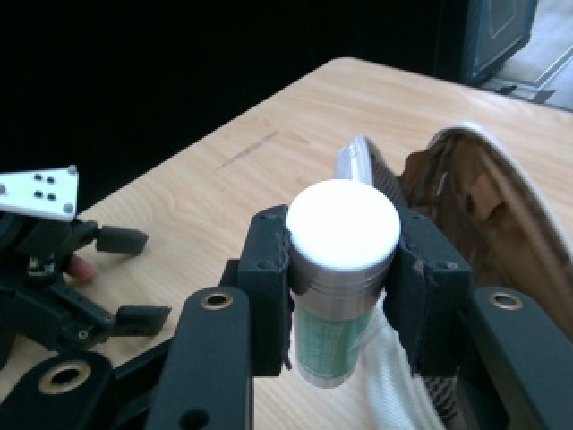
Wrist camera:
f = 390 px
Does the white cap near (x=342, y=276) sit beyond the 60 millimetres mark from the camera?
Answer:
Yes.
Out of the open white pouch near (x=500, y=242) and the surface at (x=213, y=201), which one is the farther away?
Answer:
Probably the surface at (x=213, y=201).
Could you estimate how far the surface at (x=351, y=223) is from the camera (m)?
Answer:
0.091 metres or so.
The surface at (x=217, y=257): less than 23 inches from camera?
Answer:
Yes.
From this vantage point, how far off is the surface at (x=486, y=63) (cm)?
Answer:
It's 151.5 centimetres away.
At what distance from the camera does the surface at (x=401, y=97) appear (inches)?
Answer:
Roughly 18.7 inches.
